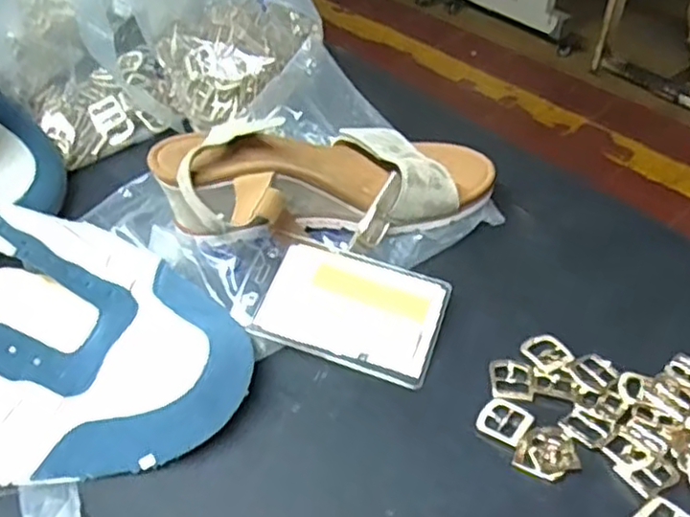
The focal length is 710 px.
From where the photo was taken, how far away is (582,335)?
0.441 metres

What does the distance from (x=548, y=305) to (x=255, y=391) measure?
195 mm

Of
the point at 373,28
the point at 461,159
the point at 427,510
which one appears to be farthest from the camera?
the point at 373,28

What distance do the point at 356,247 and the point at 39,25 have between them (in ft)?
1.190

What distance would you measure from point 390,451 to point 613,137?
161.9cm

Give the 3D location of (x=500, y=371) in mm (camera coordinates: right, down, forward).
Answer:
(92, 67, 422)

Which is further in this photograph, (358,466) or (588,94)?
(588,94)

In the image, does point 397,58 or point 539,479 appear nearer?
point 539,479

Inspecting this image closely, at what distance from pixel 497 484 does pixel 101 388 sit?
0.219m

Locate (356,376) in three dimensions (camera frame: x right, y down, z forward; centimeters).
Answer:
(0.7, 7.0, 42.1)

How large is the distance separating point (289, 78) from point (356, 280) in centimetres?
20.0

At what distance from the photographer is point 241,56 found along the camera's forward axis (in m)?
0.553

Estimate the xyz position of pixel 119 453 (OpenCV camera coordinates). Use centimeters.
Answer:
(-12.0, 10.4, 38.0)

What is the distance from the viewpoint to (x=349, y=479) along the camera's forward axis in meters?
0.379

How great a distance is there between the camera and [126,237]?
1.592 feet

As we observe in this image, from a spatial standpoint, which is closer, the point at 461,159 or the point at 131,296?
the point at 131,296

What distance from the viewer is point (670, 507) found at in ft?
1.183

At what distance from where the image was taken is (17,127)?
526 mm

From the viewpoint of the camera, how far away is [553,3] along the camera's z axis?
1954 mm

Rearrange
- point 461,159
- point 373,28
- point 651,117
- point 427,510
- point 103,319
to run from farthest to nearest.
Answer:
point 373,28, point 651,117, point 461,159, point 103,319, point 427,510

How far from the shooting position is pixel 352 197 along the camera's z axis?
19.64 inches

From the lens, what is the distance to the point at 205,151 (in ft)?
1.519

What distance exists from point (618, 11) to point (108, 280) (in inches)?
73.53
